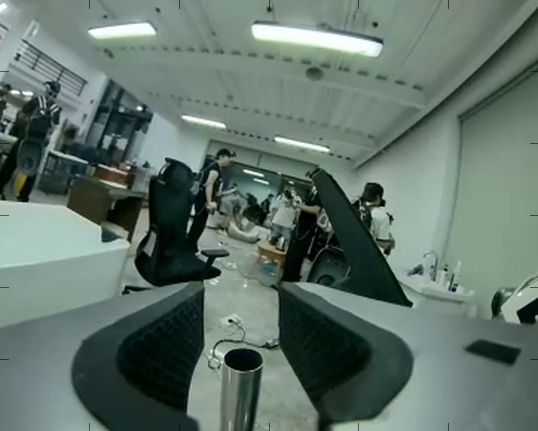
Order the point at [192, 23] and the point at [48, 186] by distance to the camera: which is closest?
the point at [192, 23]
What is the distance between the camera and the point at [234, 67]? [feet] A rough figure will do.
9 ft
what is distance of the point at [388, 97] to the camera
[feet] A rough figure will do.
8 ft
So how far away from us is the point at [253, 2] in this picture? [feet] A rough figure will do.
5 ft
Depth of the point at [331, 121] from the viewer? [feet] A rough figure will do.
13 ft
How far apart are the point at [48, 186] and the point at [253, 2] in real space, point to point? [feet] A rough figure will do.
14 ft
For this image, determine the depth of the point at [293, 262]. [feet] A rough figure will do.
10 ft
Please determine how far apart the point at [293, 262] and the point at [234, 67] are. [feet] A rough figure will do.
9 ft
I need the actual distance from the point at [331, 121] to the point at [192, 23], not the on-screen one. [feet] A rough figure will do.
10 ft
